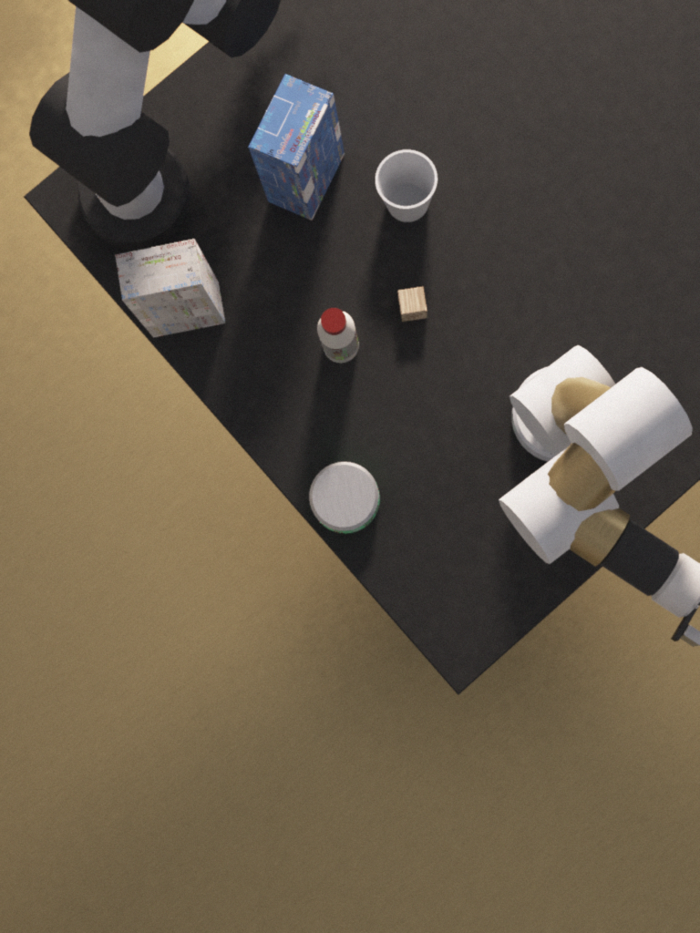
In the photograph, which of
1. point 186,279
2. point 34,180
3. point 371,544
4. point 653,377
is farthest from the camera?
point 34,180

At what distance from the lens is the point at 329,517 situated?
1555 millimetres

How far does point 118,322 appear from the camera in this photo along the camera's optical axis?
2.564 metres

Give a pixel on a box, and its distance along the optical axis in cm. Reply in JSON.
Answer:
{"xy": [298, 147], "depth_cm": 148.8}

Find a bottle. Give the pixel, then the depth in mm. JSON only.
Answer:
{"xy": [337, 335], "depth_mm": 1525}

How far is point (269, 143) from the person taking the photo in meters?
1.492

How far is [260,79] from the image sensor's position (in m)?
1.694

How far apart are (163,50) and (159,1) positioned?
1436 mm

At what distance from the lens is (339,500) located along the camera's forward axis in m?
1.557

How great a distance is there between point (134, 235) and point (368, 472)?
430mm

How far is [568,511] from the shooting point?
137.0 cm

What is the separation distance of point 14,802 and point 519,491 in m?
1.449

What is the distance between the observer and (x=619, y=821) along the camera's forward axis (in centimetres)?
233.8

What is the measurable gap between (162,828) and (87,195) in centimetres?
127.0

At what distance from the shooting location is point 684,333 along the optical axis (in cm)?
159.7

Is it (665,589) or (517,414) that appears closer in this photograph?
(665,589)

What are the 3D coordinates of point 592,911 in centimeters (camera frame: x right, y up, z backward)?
(44.0, -80.6, -231.5)

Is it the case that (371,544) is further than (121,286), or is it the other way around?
(371,544)

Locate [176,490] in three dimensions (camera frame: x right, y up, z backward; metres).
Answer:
(-0.339, -0.047, -2.499)
